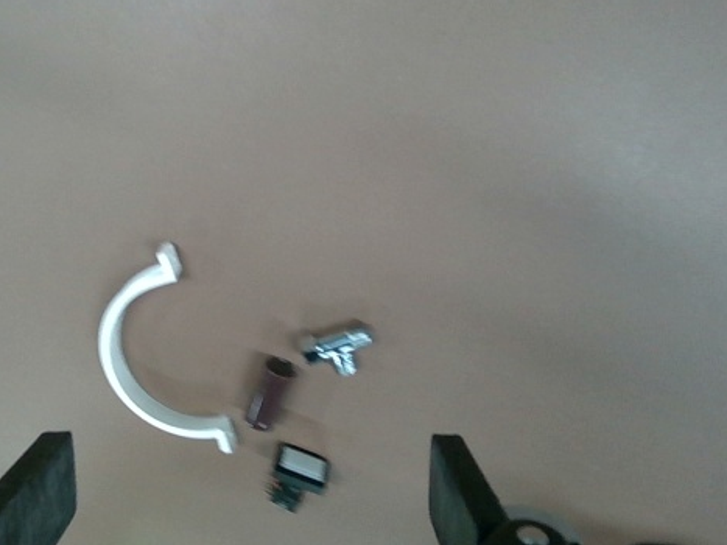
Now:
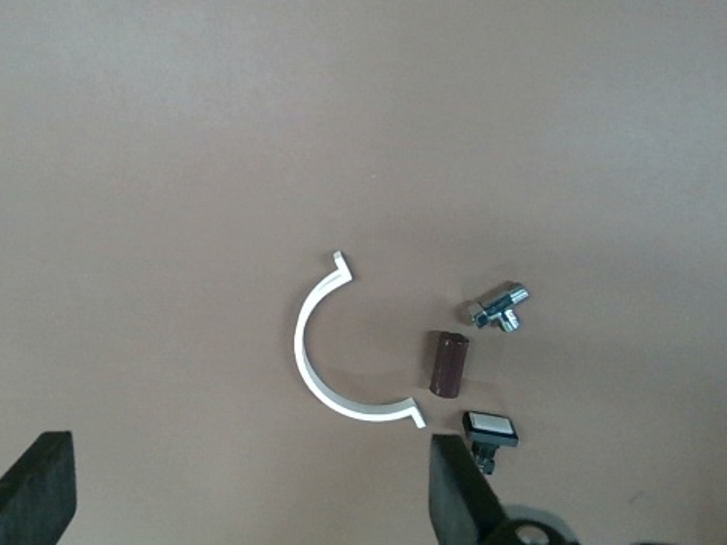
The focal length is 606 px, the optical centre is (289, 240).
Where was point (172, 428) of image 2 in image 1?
out of view
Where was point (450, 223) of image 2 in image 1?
[304, 240]
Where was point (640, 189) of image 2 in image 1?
[527, 252]
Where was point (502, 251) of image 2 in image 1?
[355, 285]
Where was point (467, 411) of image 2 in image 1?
[283, 444]
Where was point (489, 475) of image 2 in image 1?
[294, 511]
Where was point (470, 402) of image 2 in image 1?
[289, 435]
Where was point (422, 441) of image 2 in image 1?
[230, 462]
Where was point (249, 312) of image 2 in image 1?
[62, 286]
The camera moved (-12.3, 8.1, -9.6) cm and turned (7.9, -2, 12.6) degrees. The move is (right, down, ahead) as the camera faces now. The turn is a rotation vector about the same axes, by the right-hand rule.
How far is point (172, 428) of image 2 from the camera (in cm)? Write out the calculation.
In image 1: out of view, so can't triangulate
Depth: about 66.4 cm
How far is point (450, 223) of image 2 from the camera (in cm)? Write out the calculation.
In image 1: (304, 240)
Lens distortion: small
Without the rotation = (304, 240) rotated by (-7.9, 2, -12.6) degrees = (334, 318)
Disparity in x = 334 - 450 = -116 px
Pixels from centre = 334 - 289 = 45 px
Depth = (focal length * move right - pixels from centre * move ahead) / disparity = (606 * (-12.3) - 45 * (-9.6)) / (-116) = (-7453.8 - (-432)) / (-116) = -7021.8 / (-116) = 60.5 cm
